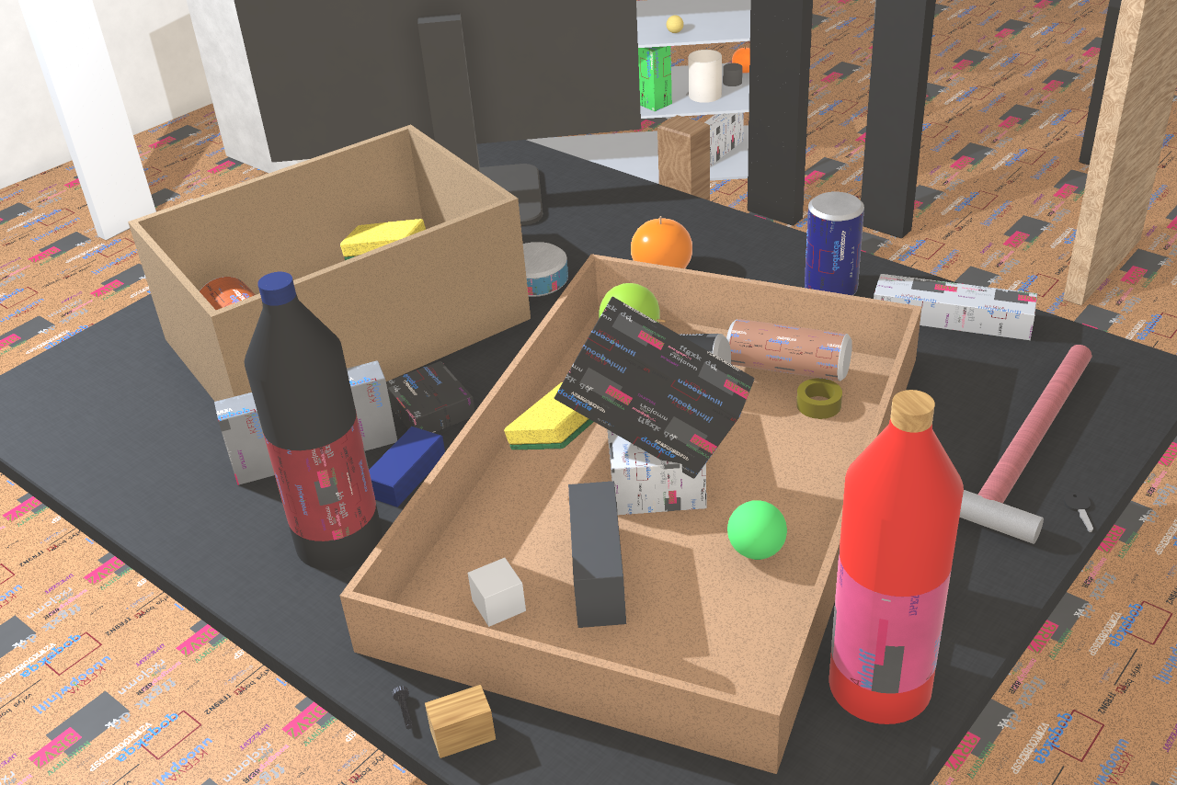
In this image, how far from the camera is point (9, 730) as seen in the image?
6.738ft

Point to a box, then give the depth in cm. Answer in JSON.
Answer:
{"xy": [655, 388], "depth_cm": 121.9}

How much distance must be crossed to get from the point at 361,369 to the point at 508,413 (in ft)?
0.538

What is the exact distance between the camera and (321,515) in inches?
48.28

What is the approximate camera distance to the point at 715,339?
1405 millimetres

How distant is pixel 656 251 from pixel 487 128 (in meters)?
0.340

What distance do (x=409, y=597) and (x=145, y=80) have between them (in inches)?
116.71

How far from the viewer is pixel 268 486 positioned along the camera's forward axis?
137.8cm

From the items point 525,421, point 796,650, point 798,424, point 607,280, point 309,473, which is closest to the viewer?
point 796,650

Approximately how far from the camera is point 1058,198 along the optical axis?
317.4cm

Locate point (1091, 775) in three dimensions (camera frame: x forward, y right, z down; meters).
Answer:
(1.867, 0.730, 0.557)

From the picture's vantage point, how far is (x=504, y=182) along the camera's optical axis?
6.132ft

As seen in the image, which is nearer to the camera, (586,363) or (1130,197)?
(586,363)

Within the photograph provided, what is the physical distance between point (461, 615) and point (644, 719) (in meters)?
0.222

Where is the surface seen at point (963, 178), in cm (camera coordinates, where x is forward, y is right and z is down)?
(328.0, 95.6, -54.6)

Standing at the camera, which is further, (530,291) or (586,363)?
(530,291)

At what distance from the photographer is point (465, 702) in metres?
1.083

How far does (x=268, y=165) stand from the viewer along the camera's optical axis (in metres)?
3.511

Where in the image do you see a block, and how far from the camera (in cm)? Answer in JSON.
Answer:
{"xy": [596, 555], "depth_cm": 117.2}
